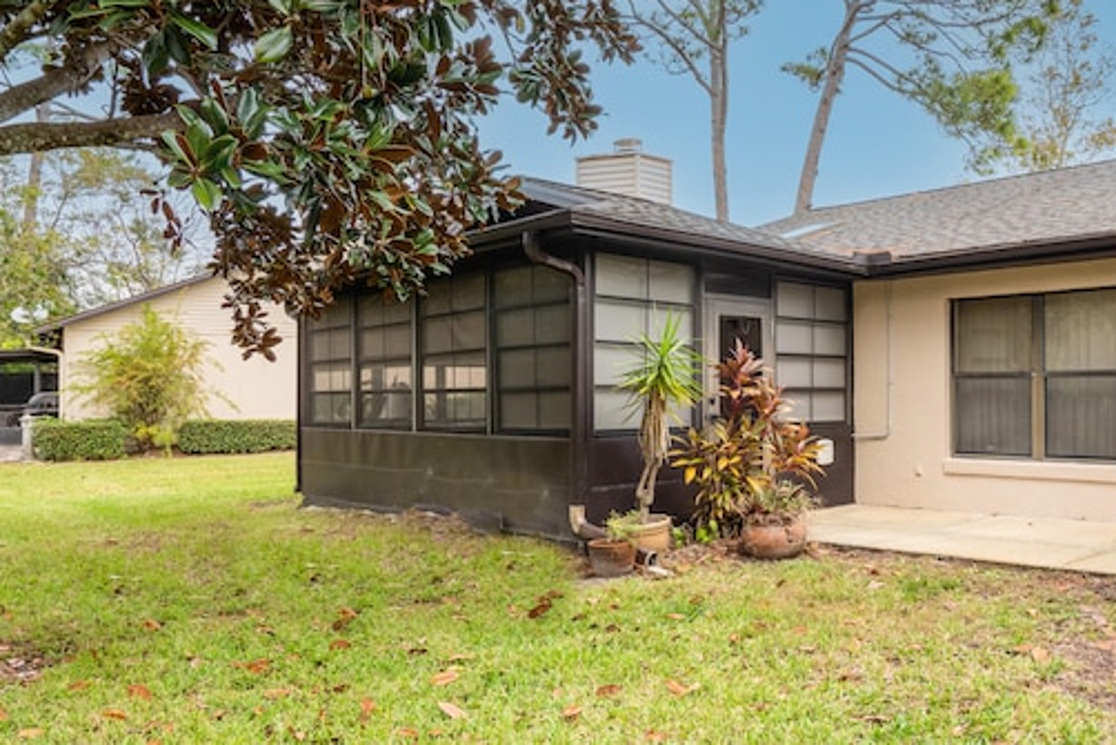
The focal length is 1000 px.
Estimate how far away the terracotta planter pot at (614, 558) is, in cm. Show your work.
Edge pixels: (587, 558), (636, 558)
Real size ≈ 31.6 cm
Size in the image = 636 - 587 = 49 px
Distance from the camera = focal length · real size / size in the image = 1000 · 31.6 / 49 = 644.9 cm
